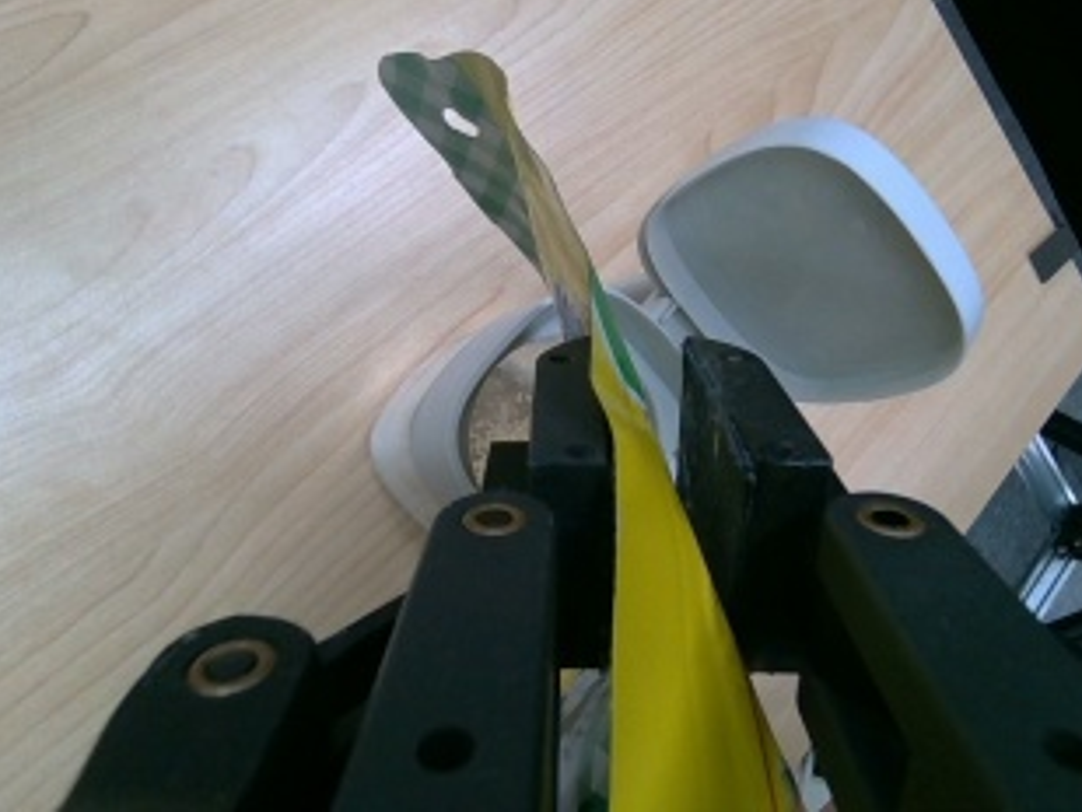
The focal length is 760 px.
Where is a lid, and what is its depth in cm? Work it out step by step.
Pixel: (800, 250)
Edge pixels: (719, 152), (919, 382)
Span in the image = √((919 − 719)² + (382 − 152)²) = 305 px
Real span ≈ 7.3 cm
Distance from the camera = focal length × real span / span in the image = 760 × 7.3 / 305 = 18.2 cm
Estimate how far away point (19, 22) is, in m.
0.245
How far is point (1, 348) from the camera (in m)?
0.235
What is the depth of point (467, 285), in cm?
30.3
